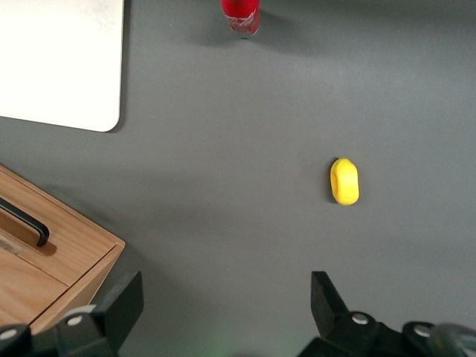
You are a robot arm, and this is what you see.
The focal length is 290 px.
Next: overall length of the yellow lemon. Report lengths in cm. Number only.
8.5

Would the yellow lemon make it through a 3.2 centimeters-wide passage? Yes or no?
No.

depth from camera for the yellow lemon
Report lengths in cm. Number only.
49.7

